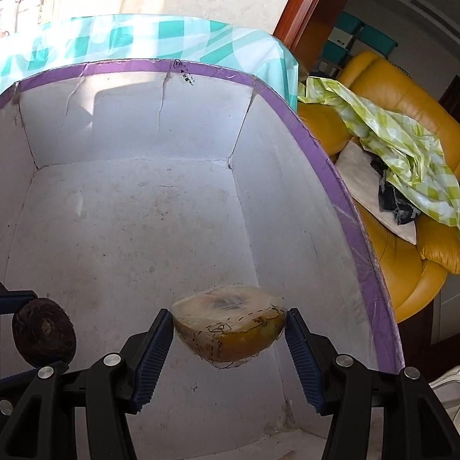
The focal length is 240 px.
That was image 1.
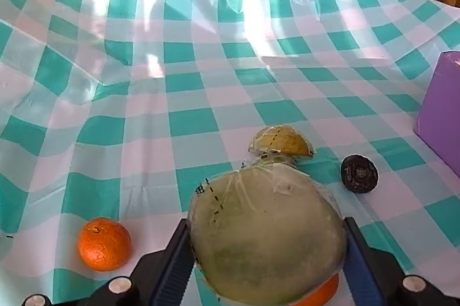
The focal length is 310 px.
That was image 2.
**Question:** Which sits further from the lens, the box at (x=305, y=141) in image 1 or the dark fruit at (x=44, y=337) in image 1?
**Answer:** box

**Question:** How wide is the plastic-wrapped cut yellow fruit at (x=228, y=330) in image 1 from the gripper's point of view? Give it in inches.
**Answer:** 2.2

